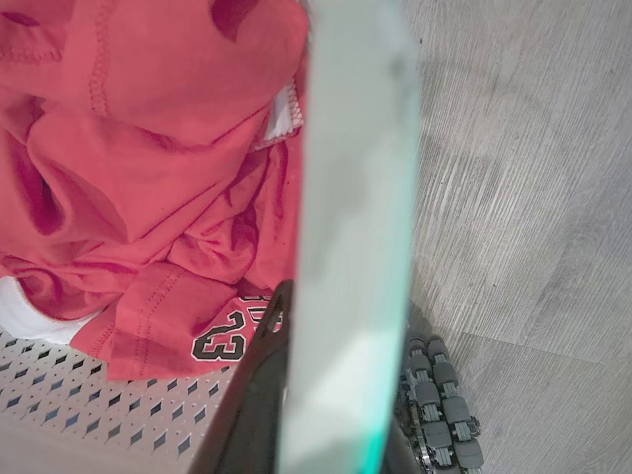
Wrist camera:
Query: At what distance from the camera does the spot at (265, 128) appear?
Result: 14.8 centimetres.
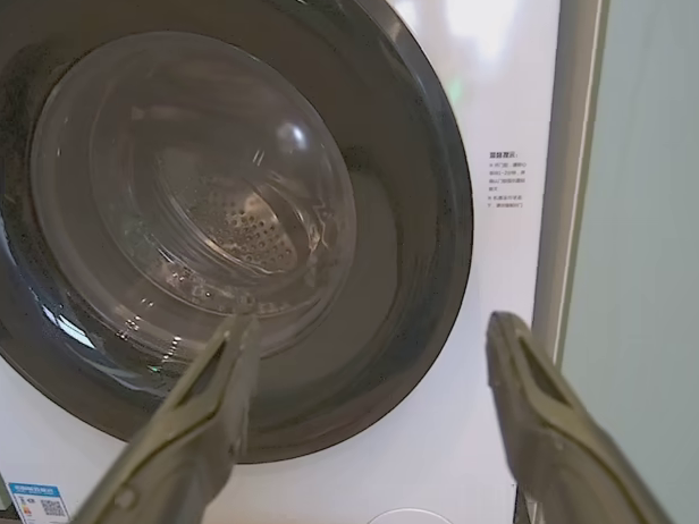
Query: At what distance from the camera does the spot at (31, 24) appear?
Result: 43.1 centimetres.
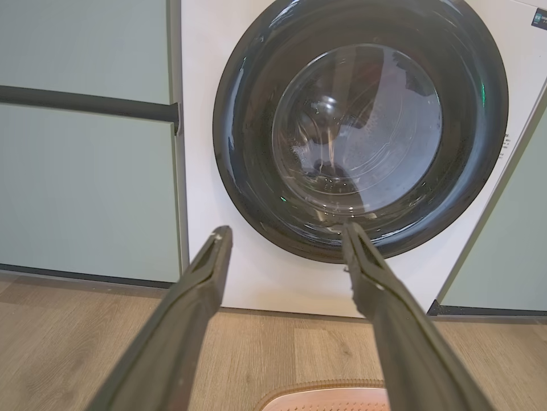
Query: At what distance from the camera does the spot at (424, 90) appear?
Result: 43.7 centimetres.
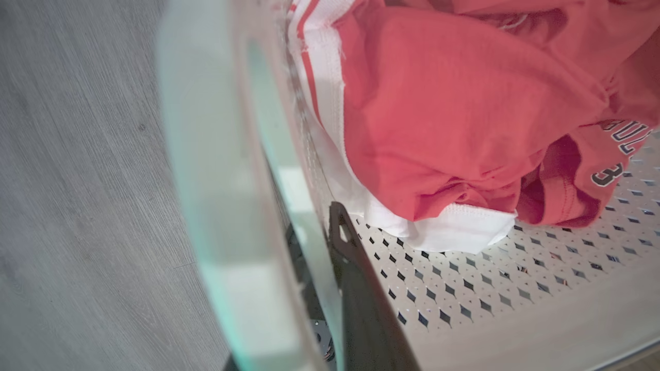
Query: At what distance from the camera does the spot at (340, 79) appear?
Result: 10.7 centimetres.
